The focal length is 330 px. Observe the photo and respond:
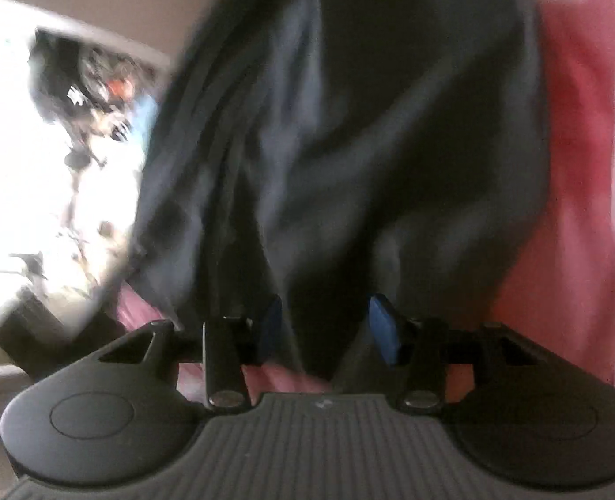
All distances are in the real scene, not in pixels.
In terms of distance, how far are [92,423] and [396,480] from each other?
0.177 ft

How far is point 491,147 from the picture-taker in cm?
16.9

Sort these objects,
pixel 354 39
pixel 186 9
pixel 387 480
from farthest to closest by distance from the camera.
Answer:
1. pixel 186 9
2. pixel 354 39
3. pixel 387 480

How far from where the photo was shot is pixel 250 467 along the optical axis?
0.04 m

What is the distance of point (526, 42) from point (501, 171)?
0.10m

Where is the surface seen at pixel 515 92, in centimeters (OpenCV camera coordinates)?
(12.8, -9.8, 15.8)

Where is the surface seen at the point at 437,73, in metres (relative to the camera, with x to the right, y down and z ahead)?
(0.084, -0.116, 0.183)

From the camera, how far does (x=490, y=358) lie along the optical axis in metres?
0.07

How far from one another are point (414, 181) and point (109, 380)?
0.19 meters

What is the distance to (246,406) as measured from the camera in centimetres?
6.0

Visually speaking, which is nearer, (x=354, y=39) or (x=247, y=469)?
(x=247, y=469)

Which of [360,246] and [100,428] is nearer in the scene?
[100,428]

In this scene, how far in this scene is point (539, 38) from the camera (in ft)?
0.48

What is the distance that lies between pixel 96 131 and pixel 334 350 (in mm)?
1793

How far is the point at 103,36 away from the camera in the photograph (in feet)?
2.84

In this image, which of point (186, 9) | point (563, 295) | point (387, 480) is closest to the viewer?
point (387, 480)

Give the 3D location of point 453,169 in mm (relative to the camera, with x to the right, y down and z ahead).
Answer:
(88, -49, 183)

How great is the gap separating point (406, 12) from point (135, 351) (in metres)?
0.27

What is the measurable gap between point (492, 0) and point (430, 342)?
245mm

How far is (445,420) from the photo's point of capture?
2.10 inches

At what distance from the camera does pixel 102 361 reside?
0.230 ft

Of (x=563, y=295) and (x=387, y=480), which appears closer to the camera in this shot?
(x=387, y=480)

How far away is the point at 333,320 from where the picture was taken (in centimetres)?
21.8
